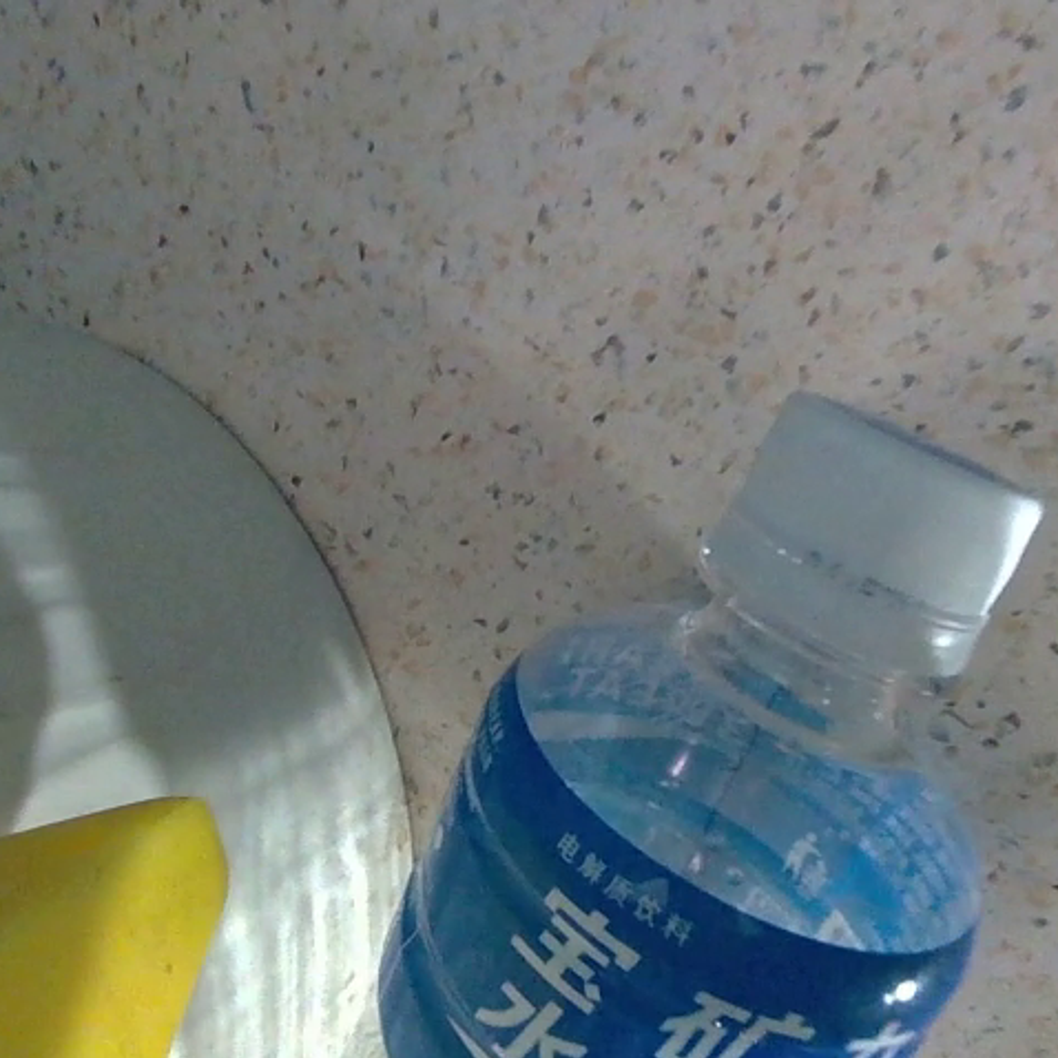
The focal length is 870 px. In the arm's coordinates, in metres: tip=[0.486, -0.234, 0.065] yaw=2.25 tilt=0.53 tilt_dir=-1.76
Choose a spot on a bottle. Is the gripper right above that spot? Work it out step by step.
Bottle: pixel (698, 857)
Going straight down, the gripper lands at: (642, 846)
Error right in the picture ≈ 0.009 m
Error up in the picture ≈ 0.005 m
Picture right, in the arm's axes = (cos(yaw), sin(yaw)) = (cos(2.25), sin(2.25)) = (-0.628, 0.778)
Picture up, in the arm's axes = (-sin(yaw), cos(yaw)) = (-0.778, -0.628)
Move = error right * picture right + error up * picture up = 0.009 * (-0.628, 0.778) + 0.005 * (-0.778, -0.628) = (-0.010, 0.004) m
Target = tip + move = (0.486, -0.234) + (-0.010, 0.004) = (0.476, -0.230) m
Length of the move = sqrt((-0.010)^2 + 0.004^2) = 0.011 m
Lined up (within 0.02 m)? 0.011 < 0.02, so yes
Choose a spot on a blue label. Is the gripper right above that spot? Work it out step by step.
Blue label: pixel (545, 941)
Going straight down, the gripper lands at: (642, 846)
Error right in the picture ≈ -0.005 m
Error up in the picture ≈ -0.004 m
Picture right, in the arm's axes = (cos(yaw), sin(yaw)) = (cos(2.25), sin(2.25)) = (-0.628, 0.778)
Picture up, in the arm's axes = (-sin(yaw), cos(yaw)) = (-0.778, -0.628)
Move = error right * picture right + error up * picture up = -0.005 * (-0.628, 0.778) + (-0.004) * (-0.778, -0.628) = (0.006, -0.001) m
Target = tip + move = (0.486, -0.234) + (0.006, -0.001) = (0.492, -0.235) m
Length of the move = sqrt(0.006^2 + (-0.001)^2) = 0.006 m
Lined up (within 0.02 m)? 0.006 < 0.02, so yes
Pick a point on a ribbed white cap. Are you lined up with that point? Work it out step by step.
Ribbed white cap: pixel (855, 514)
Going straight down, the gripper lands at: (642, 846)
Error right in the picture ≈ 0.022 m
Error up in the picture ≈ 0.036 m
Picture right, in the arm's axes = (cos(yaw), sin(yaw)) = (cos(2.25), sin(2.25)) = (-0.628, 0.778)
Picture up, in the arm's axes = (-sin(yaw), cos(yaw)) = (-0.778, -0.628)
Move = error right * picture right + error up * picture up = 0.022 * (-0.628, 0.778) + 0.036 * (-0.778, -0.628) = (-0.042, -0.005) m
Target = tip + move = (0.486, -0.234) + (-0.042, -0.005) = (0.444, -0.239) m
Length of the move = sqrt((-0.042)^2 + (-0.005)^2) = 0.042 m
Lined up (within 0.02 m)? 0.042 >= 0.02, so no
